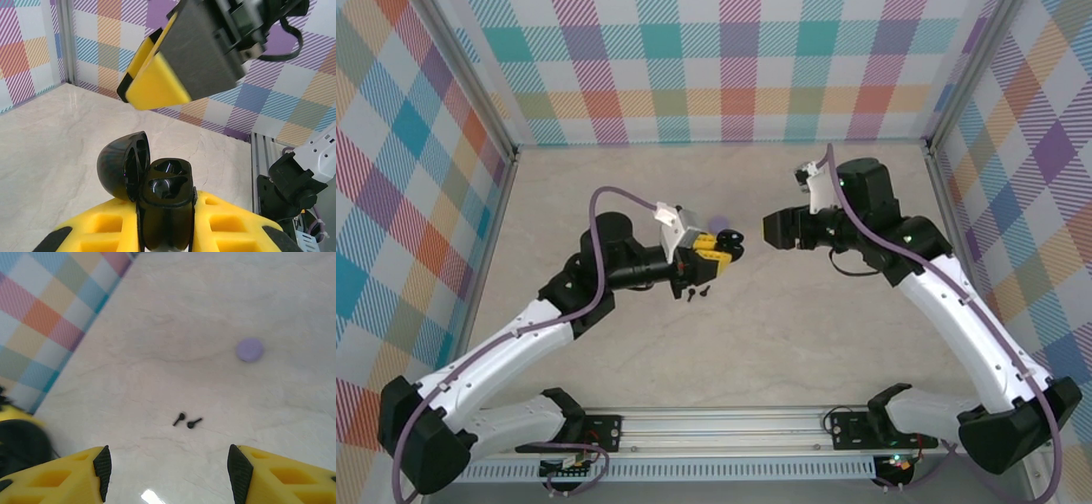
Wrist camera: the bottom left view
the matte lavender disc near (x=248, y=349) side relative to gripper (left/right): Right
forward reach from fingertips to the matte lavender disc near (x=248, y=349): 32.9 cm
